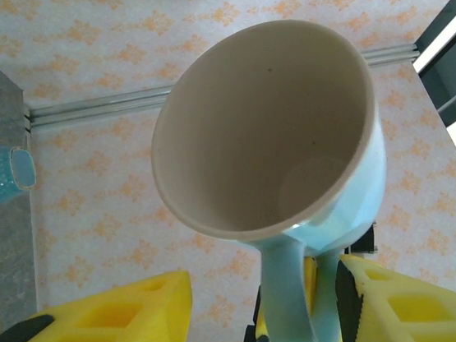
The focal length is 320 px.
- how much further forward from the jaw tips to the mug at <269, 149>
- 8.2 cm.
